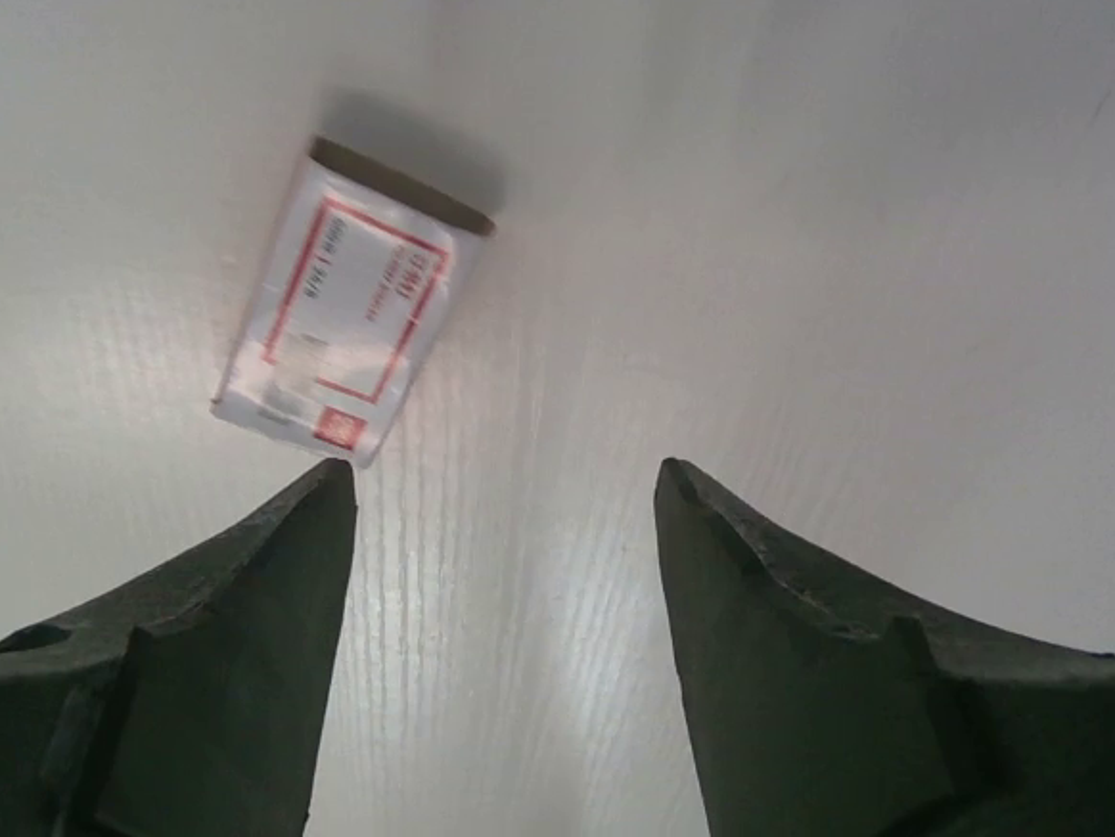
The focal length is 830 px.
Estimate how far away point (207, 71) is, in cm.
16.1
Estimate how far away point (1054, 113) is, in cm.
15.5
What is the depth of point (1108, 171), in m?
0.160
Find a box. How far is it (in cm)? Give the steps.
Location: (378, 242)
Edge pixels: (264, 273), (429, 349)
Apparent size = sqrt((429 - 264)^2 + (349 - 273)^2) = 182 px
True size ≈ 3.8 cm
Distance = focal length * true size / apparent size = 830 * 3.8 / 182 = 17.3 cm
